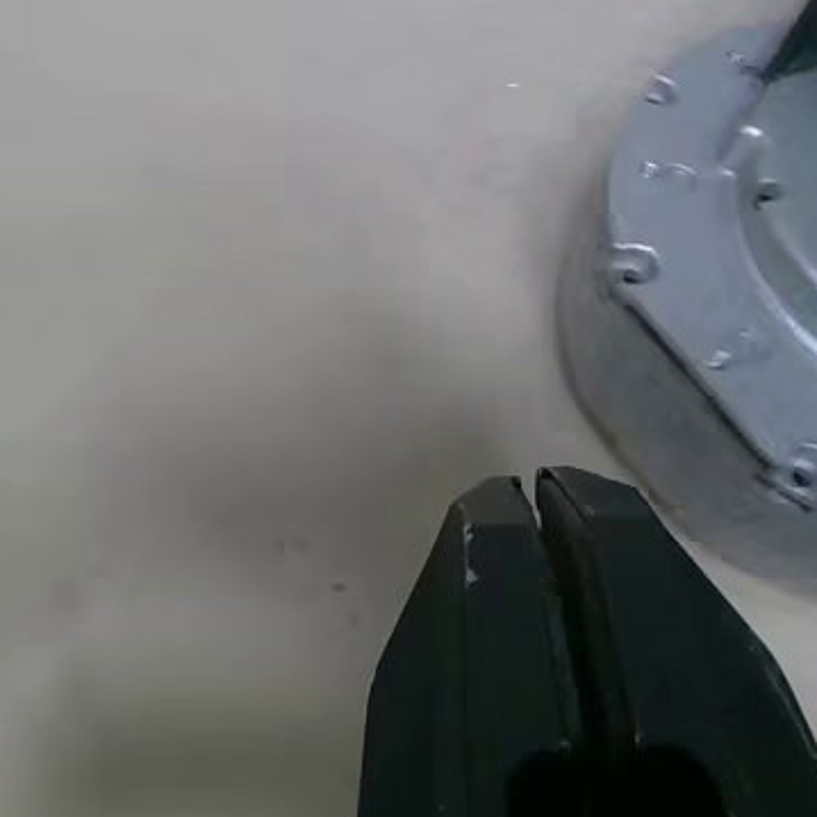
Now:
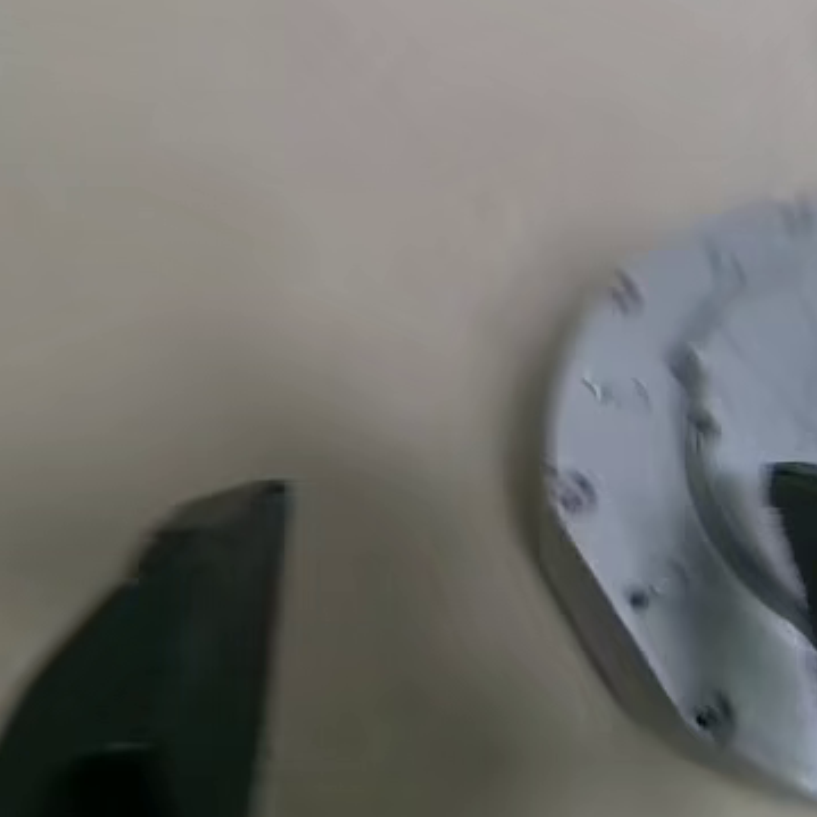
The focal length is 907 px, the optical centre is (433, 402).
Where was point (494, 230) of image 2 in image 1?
[491, 83]
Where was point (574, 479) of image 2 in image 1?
moved
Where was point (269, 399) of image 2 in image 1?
[267, 307]
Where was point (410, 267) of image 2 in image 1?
[402, 142]
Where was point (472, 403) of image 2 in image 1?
[489, 269]
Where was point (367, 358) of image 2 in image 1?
[367, 245]
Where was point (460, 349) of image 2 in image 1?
[469, 214]
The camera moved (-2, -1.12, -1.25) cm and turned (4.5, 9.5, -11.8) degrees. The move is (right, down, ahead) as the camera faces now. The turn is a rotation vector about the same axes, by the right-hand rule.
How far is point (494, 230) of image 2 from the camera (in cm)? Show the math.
Same point in image 1: (491, 83)
Lens distortion: small
Corrected for the turn = (491, 83) rotated by (-4.5, -9.5, 11.8) degrees = (397, 164)
Parallax in x = 397 − 494 = -97 px
Pixels from centre = 397 − 433 = -36 px
Depth = (focal length × move right − pixels from centre × move ahead) / parallax = (907 × (-2) − (-36) × (-1.25)) / (-97) = (-1814 − 45) / (-97) = -1859 / (-97) = 19.2 cm
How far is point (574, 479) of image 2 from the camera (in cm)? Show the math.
Same point in image 1: it moved, so can't triangulate
Depth ≈ 12.9 cm
